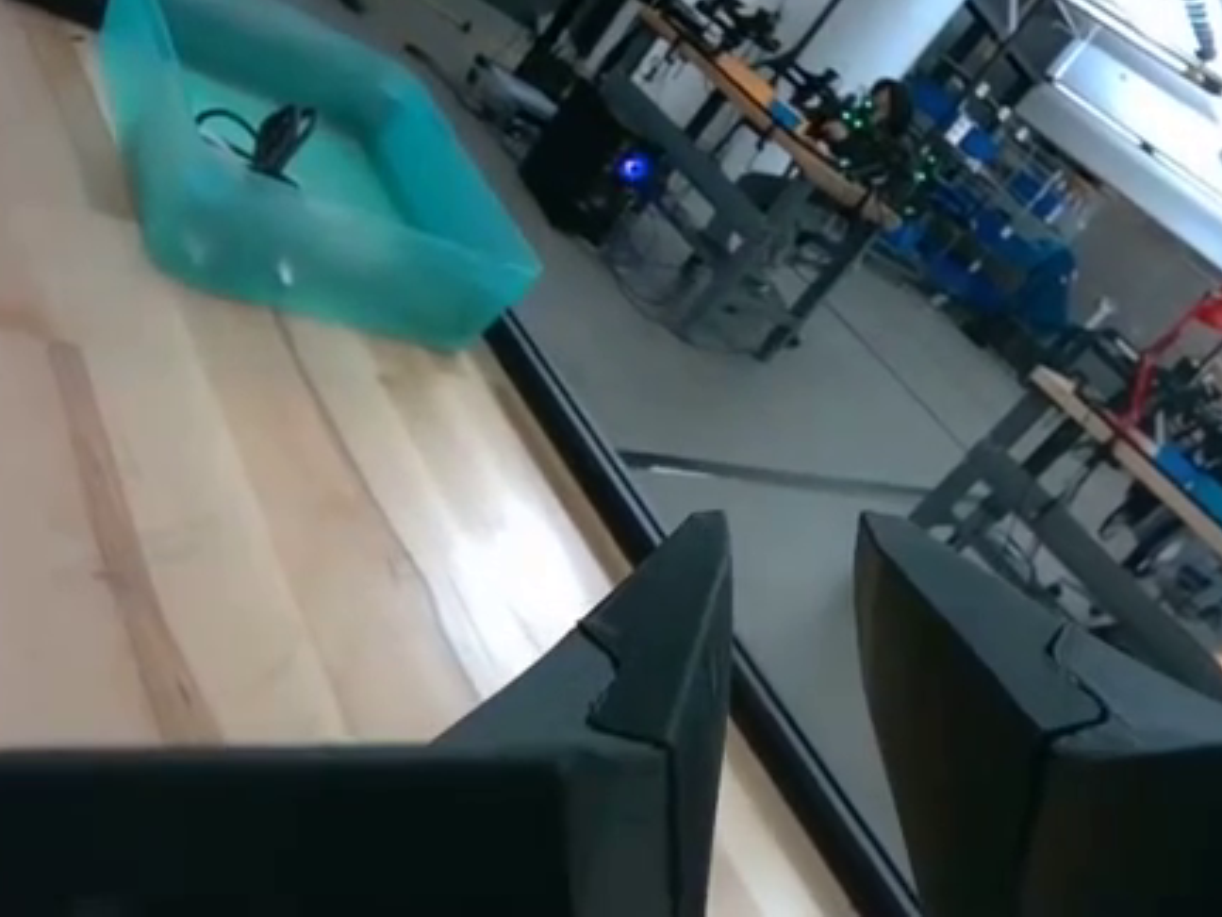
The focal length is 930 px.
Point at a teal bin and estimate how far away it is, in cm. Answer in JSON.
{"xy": [377, 247], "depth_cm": 44.1}
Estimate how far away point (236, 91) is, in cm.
58.6
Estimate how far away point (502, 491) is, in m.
0.45
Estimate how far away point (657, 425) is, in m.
2.69
